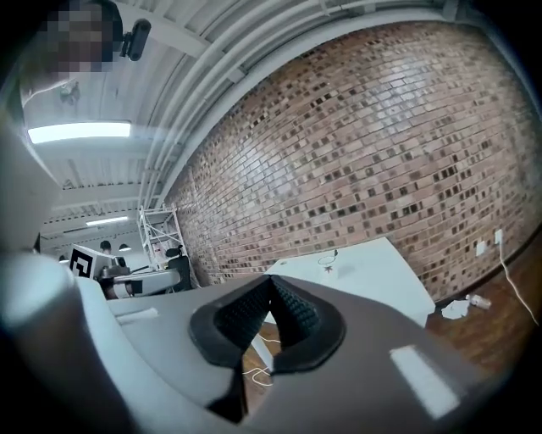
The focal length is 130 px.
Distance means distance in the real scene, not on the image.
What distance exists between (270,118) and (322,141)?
0.490 m

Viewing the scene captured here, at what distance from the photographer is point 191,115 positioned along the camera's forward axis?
1.118 m

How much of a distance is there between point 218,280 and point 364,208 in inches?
75.28

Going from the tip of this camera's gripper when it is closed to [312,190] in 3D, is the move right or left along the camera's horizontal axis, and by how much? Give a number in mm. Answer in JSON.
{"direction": "right", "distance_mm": 282}

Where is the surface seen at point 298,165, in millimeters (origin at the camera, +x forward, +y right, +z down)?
(868, 189, -346)

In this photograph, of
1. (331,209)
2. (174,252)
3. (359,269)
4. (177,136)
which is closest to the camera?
(359,269)

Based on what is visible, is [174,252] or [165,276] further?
[174,252]

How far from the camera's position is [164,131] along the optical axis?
4.683 ft

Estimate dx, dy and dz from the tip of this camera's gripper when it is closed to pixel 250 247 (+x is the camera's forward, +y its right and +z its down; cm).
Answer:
(110.5, -20.3, 26.4)

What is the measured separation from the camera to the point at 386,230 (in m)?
0.629

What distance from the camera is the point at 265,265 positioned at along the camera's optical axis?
115.0cm

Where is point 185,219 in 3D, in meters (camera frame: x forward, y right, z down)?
(1.898, -1.430, 0.092)

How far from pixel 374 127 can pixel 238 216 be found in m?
1.297

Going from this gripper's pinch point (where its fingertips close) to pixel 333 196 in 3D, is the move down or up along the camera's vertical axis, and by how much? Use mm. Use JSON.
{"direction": "up", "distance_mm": 171}

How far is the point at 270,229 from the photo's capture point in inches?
41.89

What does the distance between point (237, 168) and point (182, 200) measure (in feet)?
4.582

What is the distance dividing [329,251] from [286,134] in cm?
91.1

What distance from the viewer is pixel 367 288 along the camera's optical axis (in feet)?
1.156

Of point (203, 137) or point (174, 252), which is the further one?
point (174, 252)

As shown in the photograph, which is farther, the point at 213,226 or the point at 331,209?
the point at 213,226

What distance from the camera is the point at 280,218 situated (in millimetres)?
1001

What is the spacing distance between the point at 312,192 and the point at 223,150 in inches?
40.20

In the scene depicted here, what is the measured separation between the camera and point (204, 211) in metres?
1.552

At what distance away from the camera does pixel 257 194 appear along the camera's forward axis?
1084 millimetres

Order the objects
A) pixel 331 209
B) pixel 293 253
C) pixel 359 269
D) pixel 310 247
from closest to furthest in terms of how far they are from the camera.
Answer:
1. pixel 359 269
2. pixel 331 209
3. pixel 310 247
4. pixel 293 253

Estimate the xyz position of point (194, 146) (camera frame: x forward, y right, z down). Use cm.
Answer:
(153.3, -110.1, -96.9)

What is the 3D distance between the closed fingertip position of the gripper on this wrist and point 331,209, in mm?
802
